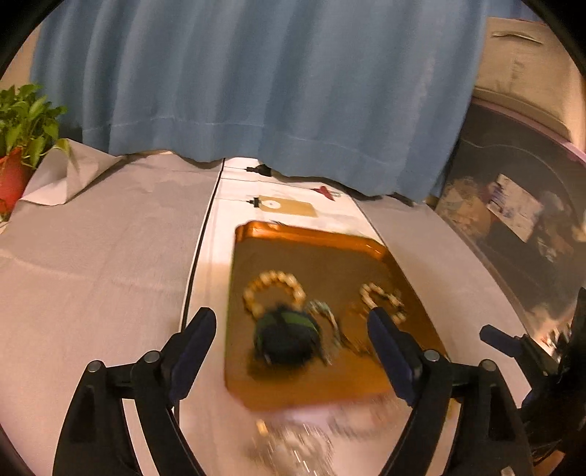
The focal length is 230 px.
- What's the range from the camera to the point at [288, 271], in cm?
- 29.8 cm
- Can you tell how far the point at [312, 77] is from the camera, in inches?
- 14.0 in
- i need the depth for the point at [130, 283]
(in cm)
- 21.4 cm
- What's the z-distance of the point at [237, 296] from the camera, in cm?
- 24.6 cm
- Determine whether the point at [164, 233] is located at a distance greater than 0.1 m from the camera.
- yep
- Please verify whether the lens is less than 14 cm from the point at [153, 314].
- nope
